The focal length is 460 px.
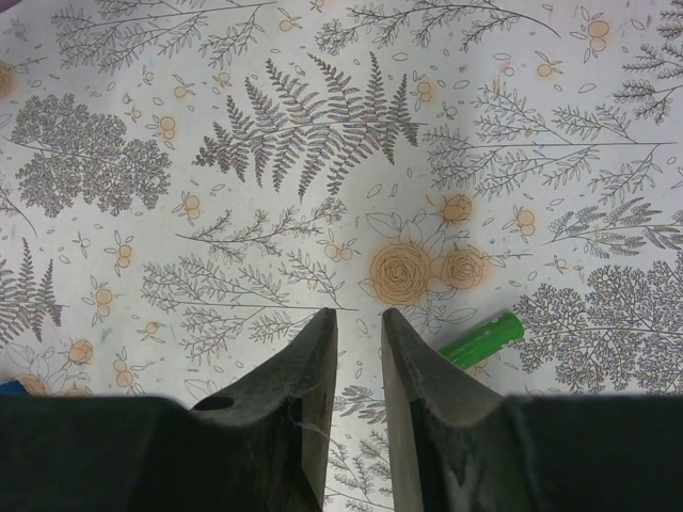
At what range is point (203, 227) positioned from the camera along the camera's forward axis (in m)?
0.33

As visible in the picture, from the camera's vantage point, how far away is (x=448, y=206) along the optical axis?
0.994ft

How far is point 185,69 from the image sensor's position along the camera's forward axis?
1.094 ft

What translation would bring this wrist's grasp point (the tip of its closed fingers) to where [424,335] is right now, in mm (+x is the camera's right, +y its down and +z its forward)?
(49, 33, 155)

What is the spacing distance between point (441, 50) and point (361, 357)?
0.697ft

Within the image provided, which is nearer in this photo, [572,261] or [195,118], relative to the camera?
[572,261]

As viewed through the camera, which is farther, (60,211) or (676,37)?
(60,211)

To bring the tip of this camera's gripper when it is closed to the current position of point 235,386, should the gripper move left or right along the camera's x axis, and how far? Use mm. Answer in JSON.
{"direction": "left", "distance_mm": 25}

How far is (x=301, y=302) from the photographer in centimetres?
31.7

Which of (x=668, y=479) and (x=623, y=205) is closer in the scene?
(x=668, y=479)

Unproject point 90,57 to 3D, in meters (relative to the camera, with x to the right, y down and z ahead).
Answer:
(-0.184, -0.146, 0.345)

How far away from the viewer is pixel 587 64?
291mm

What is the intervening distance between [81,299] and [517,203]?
12.36 inches

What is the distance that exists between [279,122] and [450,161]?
12.1 cm

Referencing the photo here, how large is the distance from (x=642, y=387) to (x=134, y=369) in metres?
0.34

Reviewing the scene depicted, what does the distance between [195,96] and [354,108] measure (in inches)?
4.50

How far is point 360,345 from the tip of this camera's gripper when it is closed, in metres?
0.17

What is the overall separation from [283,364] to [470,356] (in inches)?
8.31

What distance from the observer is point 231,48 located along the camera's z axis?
32.9 centimetres

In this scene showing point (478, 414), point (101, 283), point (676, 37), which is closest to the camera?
point (478, 414)

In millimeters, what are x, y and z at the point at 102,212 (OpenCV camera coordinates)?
(-173, -31, 341)

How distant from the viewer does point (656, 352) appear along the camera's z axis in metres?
0.28

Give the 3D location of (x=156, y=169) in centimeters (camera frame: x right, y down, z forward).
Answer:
(-13.2, -6.2, 33.5)

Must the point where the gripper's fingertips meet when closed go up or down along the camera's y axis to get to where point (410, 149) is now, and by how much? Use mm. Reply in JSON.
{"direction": "up", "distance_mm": 91}

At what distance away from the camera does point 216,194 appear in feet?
1.07

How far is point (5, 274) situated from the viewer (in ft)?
1.15

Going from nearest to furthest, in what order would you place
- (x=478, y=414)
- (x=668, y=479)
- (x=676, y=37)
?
(x=668, y=479)
(x=478, y=414)
(x=676, y=37)
